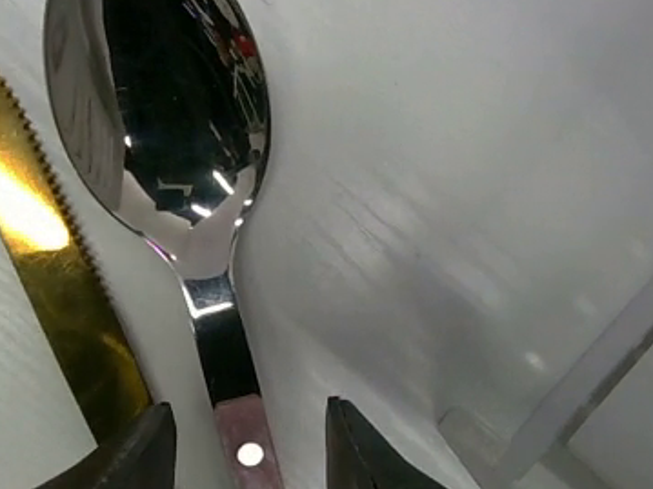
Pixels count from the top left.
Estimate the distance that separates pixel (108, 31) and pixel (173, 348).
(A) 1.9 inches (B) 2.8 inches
(B) 2.8 inches
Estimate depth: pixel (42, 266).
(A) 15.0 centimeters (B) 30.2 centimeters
(A) 15.0 centimeters
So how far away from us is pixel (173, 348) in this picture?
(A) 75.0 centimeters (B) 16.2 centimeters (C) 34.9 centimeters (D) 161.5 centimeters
(B) 16.2 centimeters
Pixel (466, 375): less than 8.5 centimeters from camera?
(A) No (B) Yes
(A) No
